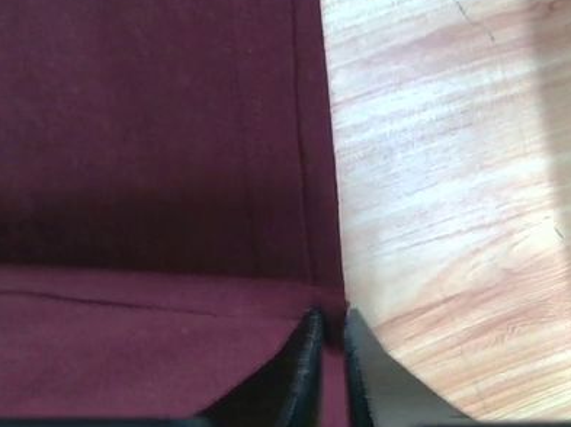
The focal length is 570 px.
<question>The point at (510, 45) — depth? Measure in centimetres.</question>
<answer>Looks like 17.9 cm.</answer>
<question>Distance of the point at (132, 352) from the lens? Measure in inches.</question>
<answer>8.3 in or so.</answer>
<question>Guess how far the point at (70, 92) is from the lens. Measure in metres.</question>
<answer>Estimated at 0.186 m.</answer>
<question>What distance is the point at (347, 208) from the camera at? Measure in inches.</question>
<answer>Roughly 7.8 in.</answer>
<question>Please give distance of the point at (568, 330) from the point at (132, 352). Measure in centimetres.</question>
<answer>Looks like 16.8 cm.</answer>
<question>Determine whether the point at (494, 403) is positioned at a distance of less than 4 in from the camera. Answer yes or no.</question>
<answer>No</answer>
